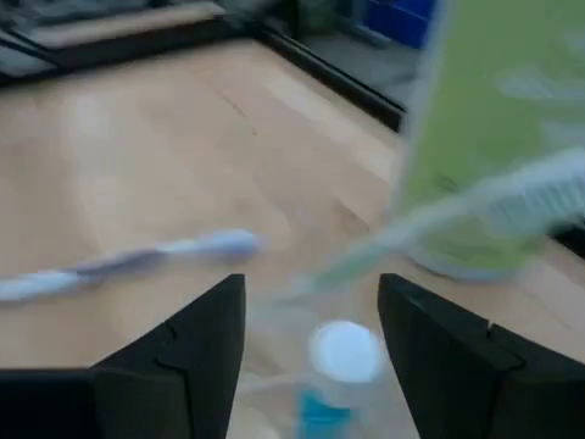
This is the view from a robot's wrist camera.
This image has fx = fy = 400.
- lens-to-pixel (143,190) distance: 12.8 inches
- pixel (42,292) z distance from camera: 9.7 inches
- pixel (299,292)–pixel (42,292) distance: 6.6 inches
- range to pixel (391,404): 8.3 inches
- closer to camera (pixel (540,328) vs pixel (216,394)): pixel (216,394)
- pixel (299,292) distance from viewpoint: 10.2 inches
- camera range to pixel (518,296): 10.4 inches
